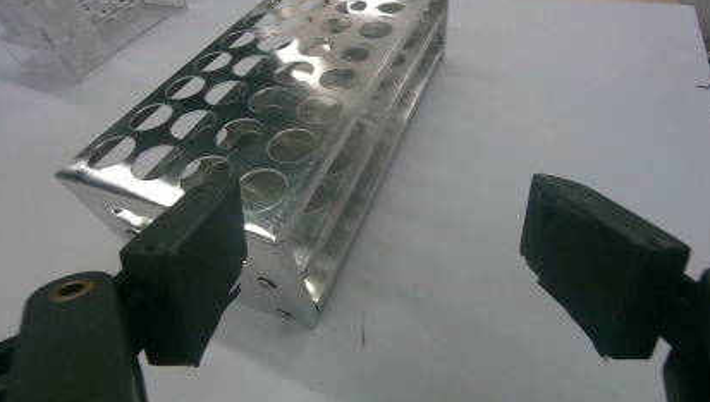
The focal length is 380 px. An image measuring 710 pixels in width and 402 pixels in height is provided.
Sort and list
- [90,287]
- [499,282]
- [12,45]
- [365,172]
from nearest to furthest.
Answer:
[90,287], [499,282], [365,172], [12,45]

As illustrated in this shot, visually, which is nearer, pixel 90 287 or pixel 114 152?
pixel 90 287

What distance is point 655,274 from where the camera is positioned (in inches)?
2.58

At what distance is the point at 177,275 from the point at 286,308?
104 millimetres

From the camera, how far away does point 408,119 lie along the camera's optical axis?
25.0 cm

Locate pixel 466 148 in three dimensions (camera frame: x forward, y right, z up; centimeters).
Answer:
(23.9, 7.1, 3.4)

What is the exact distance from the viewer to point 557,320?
0.166 m

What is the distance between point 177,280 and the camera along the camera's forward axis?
0.217 ft

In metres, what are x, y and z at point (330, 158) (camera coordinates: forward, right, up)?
(0.142, -0.009, 0.016)

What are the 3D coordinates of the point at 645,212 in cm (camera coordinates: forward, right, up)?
(19.7, 15.5, -0.6)

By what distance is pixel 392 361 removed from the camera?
161 mm

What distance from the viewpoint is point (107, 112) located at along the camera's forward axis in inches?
12.02

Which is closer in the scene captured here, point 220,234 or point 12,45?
point 220,234

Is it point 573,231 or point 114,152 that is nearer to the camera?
point 573,231

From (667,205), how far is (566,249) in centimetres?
16.8

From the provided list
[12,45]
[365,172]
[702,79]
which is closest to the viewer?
[365,172]

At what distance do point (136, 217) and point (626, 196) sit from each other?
0.803 feet

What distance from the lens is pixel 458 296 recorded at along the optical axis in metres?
0.177

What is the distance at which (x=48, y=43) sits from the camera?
31.2 centimetres

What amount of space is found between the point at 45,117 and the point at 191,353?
13.53 inches

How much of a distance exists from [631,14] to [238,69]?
34.5 centimetres

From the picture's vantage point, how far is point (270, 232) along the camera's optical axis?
4.71 inches

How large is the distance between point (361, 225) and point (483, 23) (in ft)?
0.807
